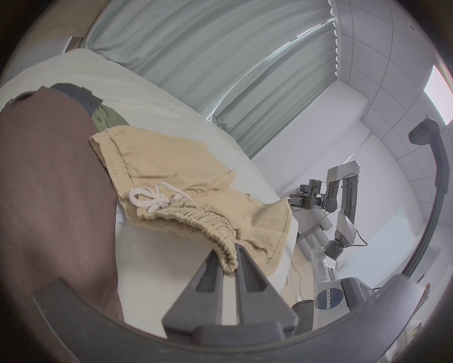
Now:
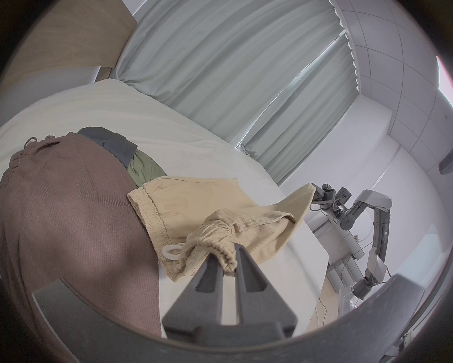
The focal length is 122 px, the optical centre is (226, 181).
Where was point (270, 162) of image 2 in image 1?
[242, 135]
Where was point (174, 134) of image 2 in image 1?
[141, 97]
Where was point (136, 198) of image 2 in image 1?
[98, 139]
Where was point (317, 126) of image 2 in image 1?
[290, 104]
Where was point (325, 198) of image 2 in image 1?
moved
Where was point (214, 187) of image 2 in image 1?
[181, 144]
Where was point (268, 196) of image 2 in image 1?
[238, 163]
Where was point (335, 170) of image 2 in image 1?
[305, 147]
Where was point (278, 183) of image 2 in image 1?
[250, 157]
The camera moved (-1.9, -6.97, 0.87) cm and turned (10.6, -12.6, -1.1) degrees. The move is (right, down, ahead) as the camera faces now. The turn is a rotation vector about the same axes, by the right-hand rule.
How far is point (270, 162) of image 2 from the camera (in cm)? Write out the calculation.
In image 1: (242, 135)
Lens distortion: small
Corrected for the turn = (242, 135) rotated by (-10.6, 12.6, 1.1) degrees = (270, 158)
Disparity in y = 158 - 162 = -4 px, too small to triangulate
Depth ≈ 187.3 cm
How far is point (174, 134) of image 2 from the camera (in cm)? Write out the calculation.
In image 1: (141, 97)
Lens distortion: too large to triangulate
Depth ≈ 54.5 cm
